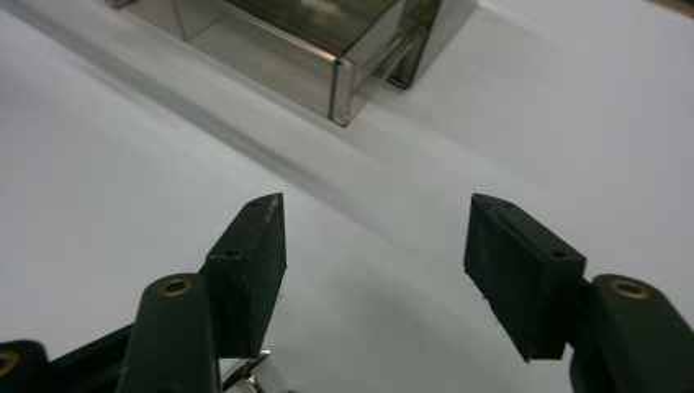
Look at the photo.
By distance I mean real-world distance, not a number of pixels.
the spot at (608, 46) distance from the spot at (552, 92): 93mm
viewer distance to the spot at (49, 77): 166mm
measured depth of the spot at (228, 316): 66mm
